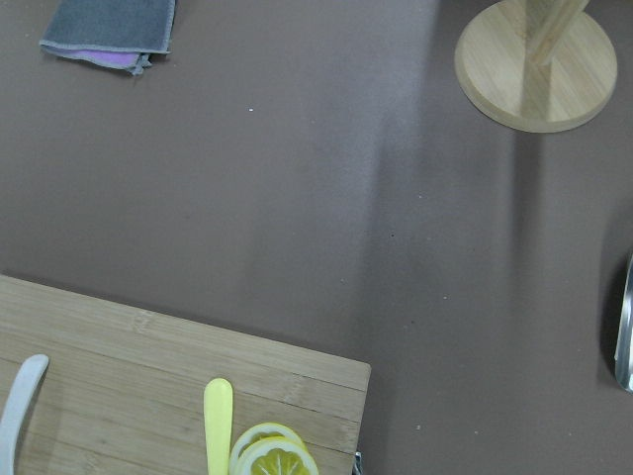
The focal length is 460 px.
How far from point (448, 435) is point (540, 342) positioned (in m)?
0.104

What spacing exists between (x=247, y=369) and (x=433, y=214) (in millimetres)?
204

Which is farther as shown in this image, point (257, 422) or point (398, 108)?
point (398, 108)

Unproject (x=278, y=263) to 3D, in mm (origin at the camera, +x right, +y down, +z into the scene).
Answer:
(-34, 24, 395)

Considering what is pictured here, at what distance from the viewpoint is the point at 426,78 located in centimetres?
44.5

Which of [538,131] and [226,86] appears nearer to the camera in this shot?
[538,131]

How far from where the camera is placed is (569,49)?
433 millimetres

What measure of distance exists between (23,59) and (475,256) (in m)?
0.494

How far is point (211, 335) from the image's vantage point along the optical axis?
14.23 inches

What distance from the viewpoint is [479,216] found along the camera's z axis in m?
0.399

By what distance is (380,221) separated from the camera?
402 mm

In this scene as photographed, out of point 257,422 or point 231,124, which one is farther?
point 231,124

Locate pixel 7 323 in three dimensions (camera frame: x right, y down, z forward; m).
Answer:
(-0.254, 0.071, 0.373)

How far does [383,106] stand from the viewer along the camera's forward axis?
0.438m

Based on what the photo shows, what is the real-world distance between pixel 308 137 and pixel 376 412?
249 millimetres

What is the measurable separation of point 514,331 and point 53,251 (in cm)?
40.1

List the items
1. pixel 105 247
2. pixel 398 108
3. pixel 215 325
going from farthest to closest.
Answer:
1. pixel 398 108
2. pixel 105 247
3. pixel 215 325

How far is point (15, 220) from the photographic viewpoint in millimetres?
420

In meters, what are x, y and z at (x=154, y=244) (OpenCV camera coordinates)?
(-0.145, 0.008, 0.406)

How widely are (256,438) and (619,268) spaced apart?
32.1 cm

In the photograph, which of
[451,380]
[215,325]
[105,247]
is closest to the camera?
[451,380]

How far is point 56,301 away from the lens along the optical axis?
37.7 cm

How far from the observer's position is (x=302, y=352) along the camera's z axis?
0.353m
